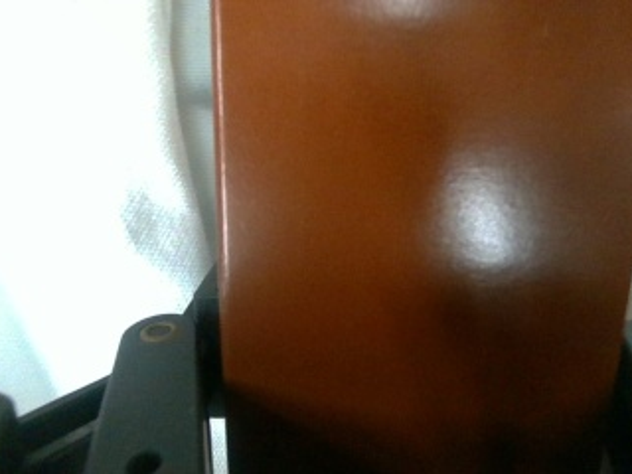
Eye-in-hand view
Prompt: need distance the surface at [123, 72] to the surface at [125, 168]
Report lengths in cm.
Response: 1.9 centimetres

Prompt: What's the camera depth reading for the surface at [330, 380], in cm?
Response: 6.9 centimetres

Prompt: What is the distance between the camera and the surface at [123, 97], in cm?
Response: 8.7 centimetres

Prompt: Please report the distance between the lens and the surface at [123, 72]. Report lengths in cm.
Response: 8.6 centimetres

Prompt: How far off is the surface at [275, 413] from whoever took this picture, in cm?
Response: 7.1 centimetres

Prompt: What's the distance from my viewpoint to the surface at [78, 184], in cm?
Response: 9.1 centimetres

